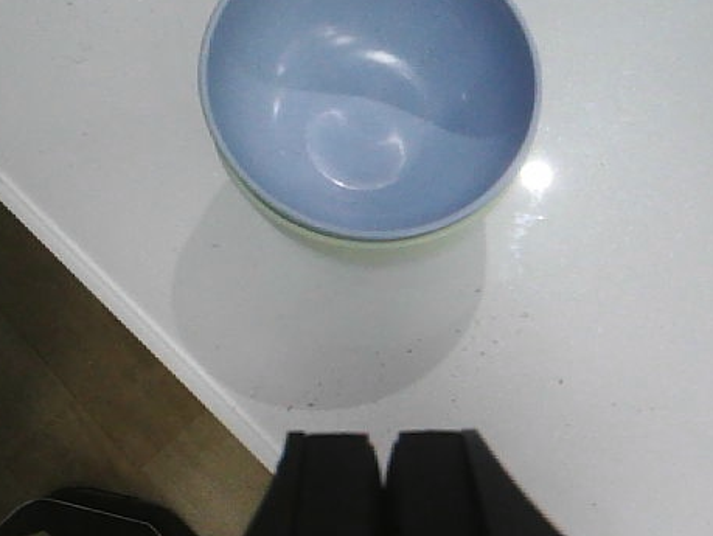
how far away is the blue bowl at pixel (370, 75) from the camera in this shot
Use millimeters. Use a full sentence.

The range from the camera to the blue bowl at pixel (370, 75) is 369 millimetres.

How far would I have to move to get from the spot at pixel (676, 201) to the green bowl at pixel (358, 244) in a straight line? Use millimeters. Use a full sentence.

Between the spot at pixel (676, 201) and the green bowl at pixel (358, 244), the distance is 173 millimetres.

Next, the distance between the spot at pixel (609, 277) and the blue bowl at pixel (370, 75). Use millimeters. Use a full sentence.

The distance from the spot at pixel (609, 277) to the blue bowl at pixel (370, 75) is 148 millimetres.

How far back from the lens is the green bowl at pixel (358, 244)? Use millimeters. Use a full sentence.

The image puts the green bowl at pixel (358, 244) at a depth of 306 millimetres.

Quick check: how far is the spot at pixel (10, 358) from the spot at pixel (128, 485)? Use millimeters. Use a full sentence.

Between the spot at pixel (10, 358) and the spot at pixel (128, 485), the distance is 282 millimetres.

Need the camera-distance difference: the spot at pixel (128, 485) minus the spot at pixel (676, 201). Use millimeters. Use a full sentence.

How much farther the spot at pixel (128, 485) is than the spot at pixel (676, 201) from the camera: 731 millimetres.

